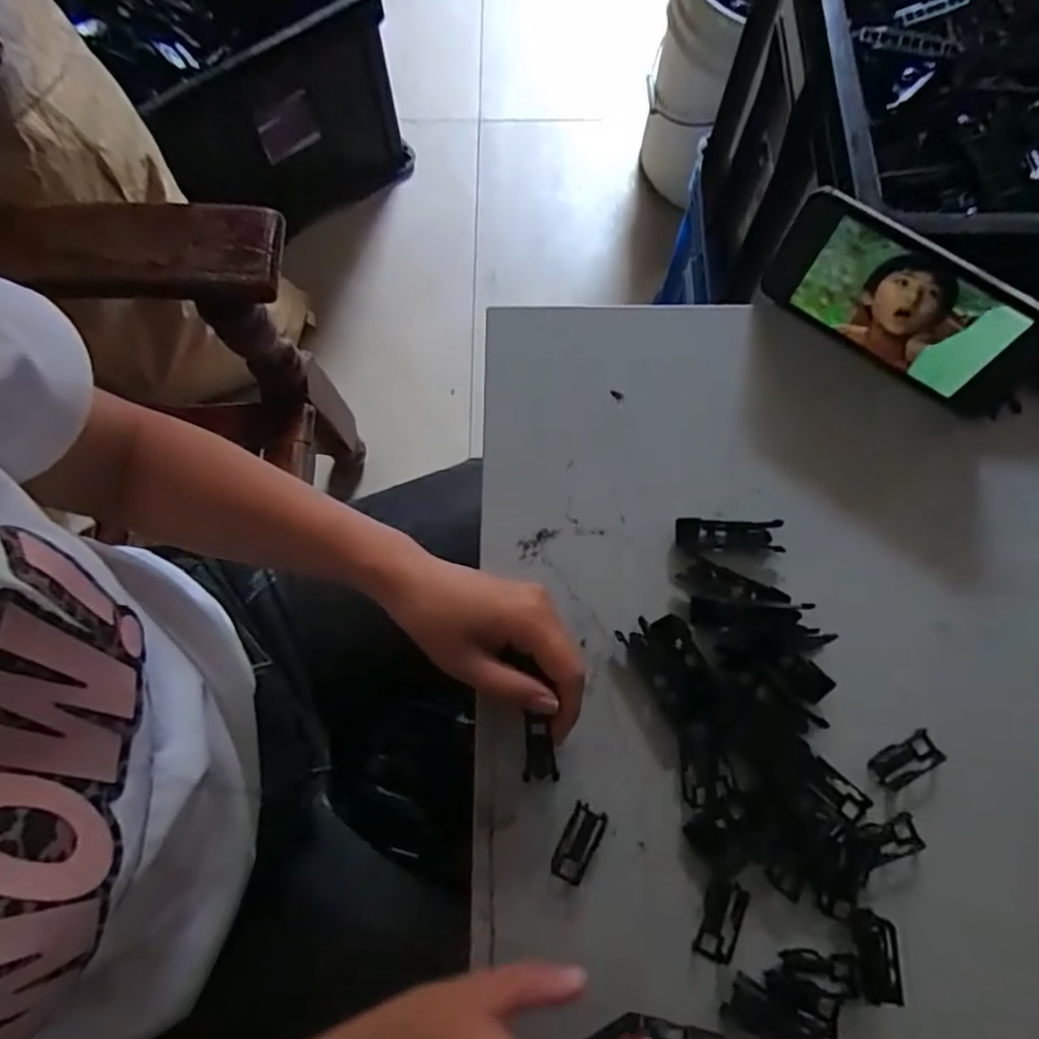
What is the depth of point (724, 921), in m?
0.345
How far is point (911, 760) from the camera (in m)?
0.365
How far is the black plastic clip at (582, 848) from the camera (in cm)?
35.5
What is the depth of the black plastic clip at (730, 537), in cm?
40.4
